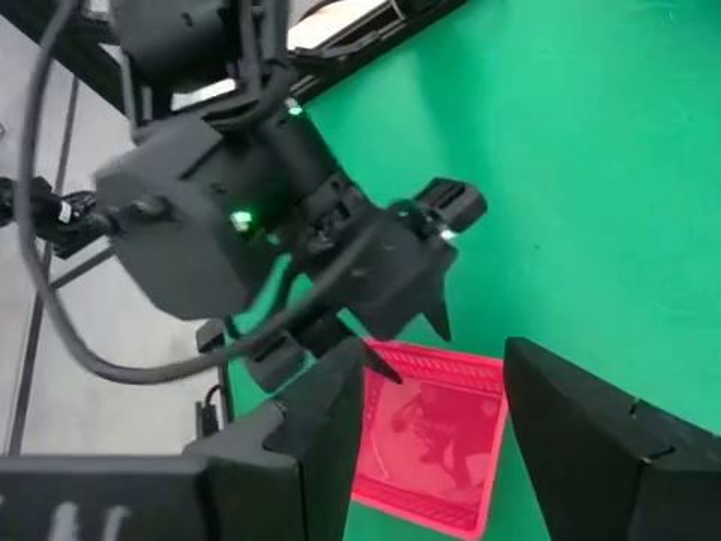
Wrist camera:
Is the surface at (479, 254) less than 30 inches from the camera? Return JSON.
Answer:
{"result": true}
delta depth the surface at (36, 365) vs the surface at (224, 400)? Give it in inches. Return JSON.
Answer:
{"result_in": 69.9}
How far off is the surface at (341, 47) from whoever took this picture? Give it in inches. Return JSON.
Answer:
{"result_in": 24.9}
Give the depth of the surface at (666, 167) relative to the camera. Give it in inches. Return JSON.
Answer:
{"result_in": 15.3}
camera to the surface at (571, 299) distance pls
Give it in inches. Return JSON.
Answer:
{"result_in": 15.0}
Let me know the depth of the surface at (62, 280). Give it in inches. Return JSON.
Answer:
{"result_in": 98.9}
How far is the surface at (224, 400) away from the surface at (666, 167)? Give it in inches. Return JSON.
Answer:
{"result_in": 18.2}
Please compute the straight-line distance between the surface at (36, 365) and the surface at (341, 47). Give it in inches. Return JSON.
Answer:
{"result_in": 90.8}
